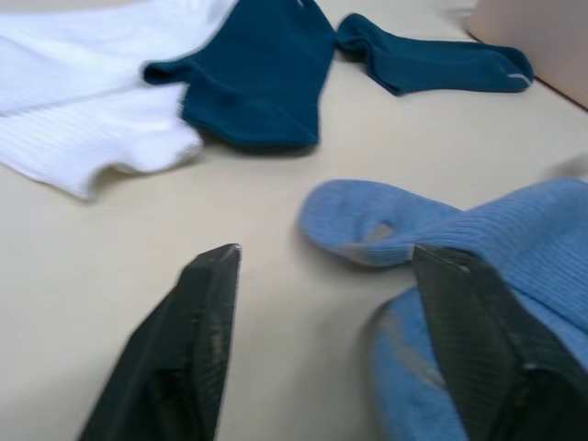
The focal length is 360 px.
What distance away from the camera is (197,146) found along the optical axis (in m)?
0.164

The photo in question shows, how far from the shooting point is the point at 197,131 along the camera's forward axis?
18.0cm

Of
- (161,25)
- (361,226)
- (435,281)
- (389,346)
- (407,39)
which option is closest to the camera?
(435,281)

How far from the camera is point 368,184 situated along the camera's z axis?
0.177 metres

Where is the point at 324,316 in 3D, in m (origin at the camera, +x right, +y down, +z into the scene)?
(0.012, 0.035, 0.132)

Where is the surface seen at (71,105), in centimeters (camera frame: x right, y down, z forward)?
(-10.2, -5.2, 16.6)

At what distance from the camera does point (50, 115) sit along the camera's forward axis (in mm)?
159

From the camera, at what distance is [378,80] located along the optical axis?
0.270m

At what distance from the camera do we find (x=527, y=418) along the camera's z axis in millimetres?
56

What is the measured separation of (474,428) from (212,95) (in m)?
0.168

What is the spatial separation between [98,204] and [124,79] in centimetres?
8.1

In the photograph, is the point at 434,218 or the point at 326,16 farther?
the point at 326,16

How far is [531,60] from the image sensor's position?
1.192ft

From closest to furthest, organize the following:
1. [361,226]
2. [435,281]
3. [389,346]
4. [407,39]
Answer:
1. [435,281]
2. [389,346]
3. [361,226]
4. [407,39]

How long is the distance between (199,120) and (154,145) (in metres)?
0.023

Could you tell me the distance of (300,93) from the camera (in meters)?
0.225

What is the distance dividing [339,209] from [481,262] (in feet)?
0.304

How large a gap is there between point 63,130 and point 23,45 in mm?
72

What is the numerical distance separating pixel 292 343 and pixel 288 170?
0.090m

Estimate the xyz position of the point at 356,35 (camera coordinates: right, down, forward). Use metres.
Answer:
(0.053, -0.151, 0.299)

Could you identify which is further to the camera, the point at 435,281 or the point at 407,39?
the point at 407,39

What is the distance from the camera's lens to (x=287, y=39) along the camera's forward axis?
0.253m

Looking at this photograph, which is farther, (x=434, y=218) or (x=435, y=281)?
(x=434, y=218)
